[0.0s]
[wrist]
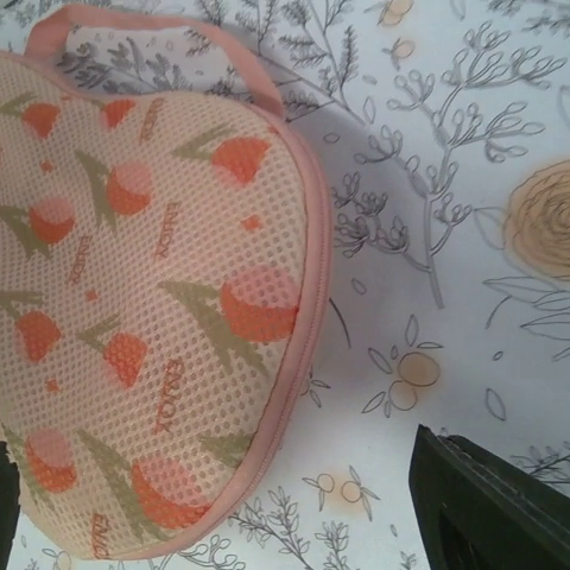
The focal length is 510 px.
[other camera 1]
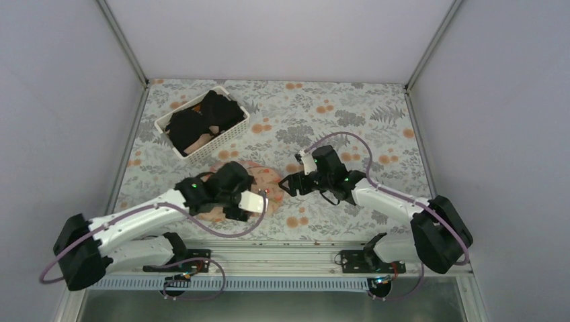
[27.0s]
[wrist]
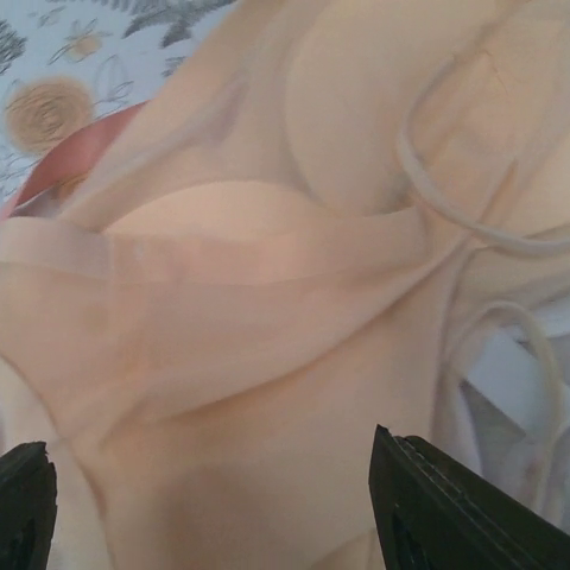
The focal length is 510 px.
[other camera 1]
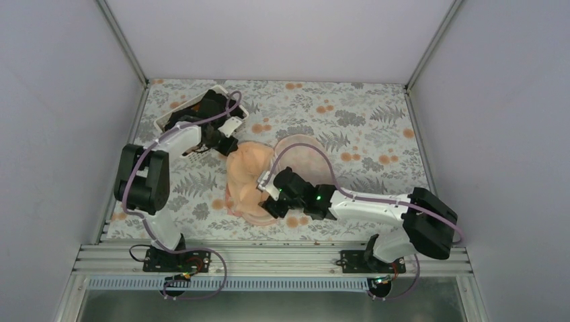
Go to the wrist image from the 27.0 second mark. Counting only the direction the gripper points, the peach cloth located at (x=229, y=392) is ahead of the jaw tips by 61 millimeters.
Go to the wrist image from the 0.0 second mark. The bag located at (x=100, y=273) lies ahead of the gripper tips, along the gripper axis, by 103 millimeters.
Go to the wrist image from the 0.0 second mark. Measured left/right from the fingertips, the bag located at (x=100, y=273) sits 47 millimeters to the left.
